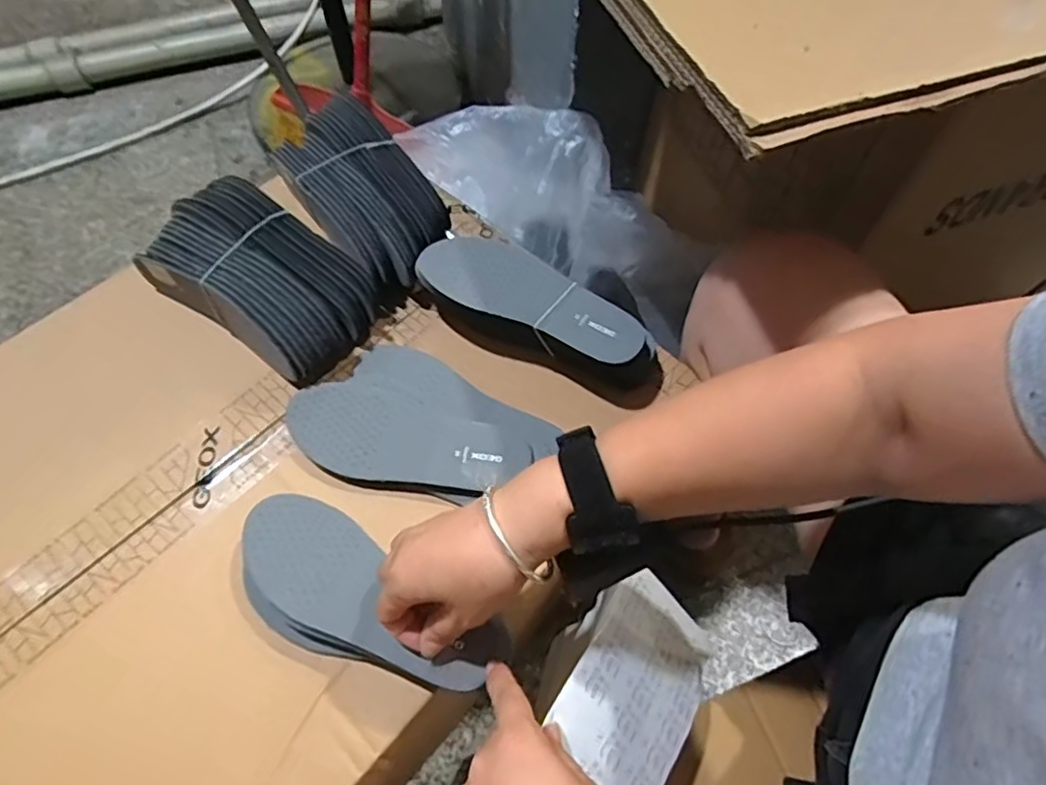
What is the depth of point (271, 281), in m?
0.484
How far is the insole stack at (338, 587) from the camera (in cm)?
40.8
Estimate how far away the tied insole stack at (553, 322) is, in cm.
50.5
